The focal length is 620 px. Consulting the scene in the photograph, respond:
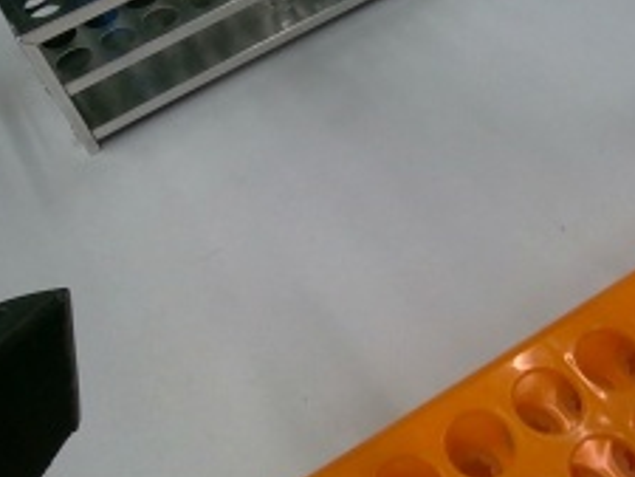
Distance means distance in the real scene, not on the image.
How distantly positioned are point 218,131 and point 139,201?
55mm

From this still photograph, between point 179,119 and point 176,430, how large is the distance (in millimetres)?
170

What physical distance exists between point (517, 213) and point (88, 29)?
226mm

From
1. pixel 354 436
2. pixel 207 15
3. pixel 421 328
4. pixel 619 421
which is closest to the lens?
pixel 619 421

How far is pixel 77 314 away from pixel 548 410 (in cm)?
19.4

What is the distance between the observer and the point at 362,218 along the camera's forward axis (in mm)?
272

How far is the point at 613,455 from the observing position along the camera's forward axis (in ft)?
0.52

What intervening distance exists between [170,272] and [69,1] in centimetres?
12.8

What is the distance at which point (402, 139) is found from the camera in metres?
0.30

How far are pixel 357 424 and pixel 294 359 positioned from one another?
0.04m

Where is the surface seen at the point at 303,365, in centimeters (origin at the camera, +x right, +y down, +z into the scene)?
(-0.5, 4.9, 23.5)

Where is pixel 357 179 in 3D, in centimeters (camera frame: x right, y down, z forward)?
(1.8, -2.7, 28.5)

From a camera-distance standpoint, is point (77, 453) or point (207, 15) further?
point (207, 15)

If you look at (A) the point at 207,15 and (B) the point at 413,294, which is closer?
(B) the point at 413,294

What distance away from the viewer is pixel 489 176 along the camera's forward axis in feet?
0.90

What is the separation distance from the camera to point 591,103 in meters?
0.29

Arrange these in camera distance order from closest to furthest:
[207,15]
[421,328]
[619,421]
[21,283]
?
1. [619,421]
2. [421,328]
3. [21,283]
4. [207,15]

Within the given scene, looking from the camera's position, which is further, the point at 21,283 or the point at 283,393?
the point at 21,283

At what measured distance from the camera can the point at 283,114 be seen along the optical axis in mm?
318

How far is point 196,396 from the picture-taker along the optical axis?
23.3cm

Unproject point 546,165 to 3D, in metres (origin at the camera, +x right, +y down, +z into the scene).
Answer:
(0.101, -0.032, 0.274)

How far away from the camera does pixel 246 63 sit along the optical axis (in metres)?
0.35

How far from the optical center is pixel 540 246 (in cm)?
25.0
